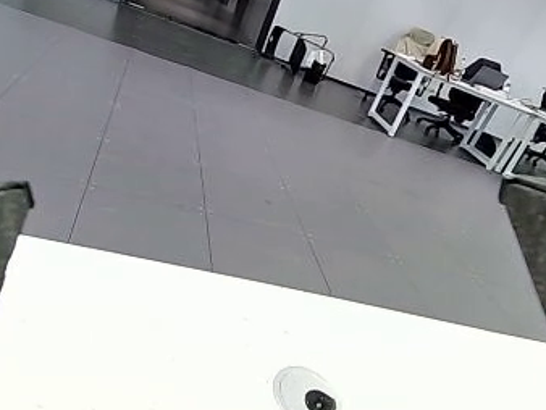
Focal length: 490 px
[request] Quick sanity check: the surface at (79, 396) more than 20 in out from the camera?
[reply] No
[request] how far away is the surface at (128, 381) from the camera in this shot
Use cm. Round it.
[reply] The surface at (128, 381) sits about 35 cm away.
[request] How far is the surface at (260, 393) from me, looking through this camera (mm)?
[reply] Roughly 385 mm.
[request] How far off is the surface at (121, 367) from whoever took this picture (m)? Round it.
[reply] 0.36 m or so.
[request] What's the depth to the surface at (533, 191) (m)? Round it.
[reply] Maybe 0.08 m.
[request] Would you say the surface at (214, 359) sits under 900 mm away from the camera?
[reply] Yes
